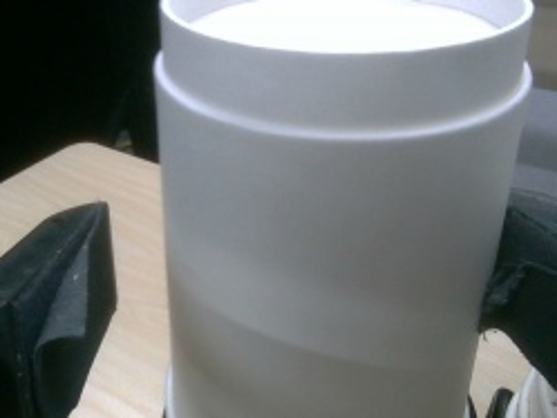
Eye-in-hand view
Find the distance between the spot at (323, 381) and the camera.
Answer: ~9.4 cm
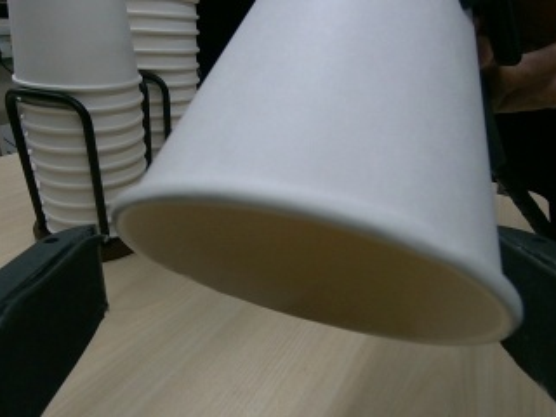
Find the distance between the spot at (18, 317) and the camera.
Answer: ~5.9 cm
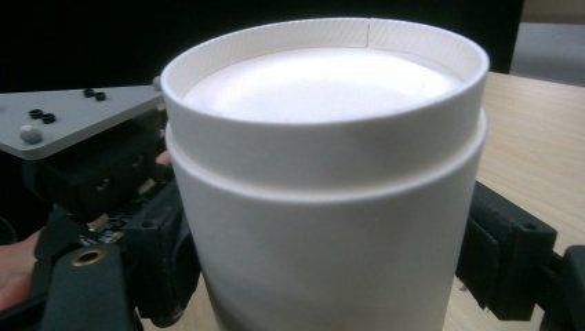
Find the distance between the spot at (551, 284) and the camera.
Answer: ~6.4 cm
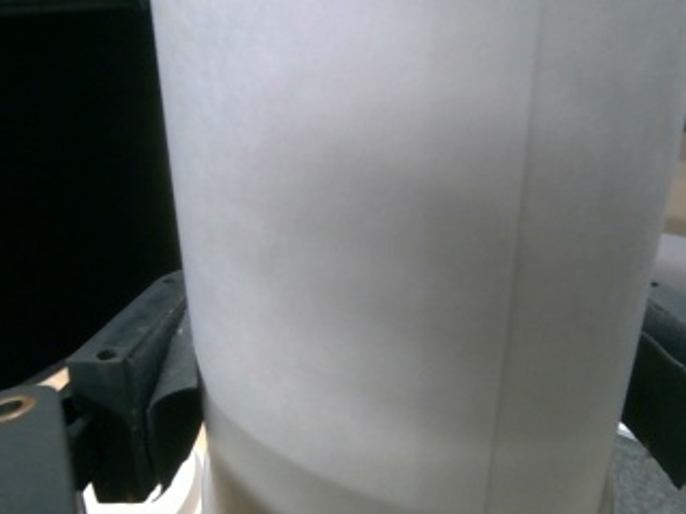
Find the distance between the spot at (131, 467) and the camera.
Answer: ~6.8 cm
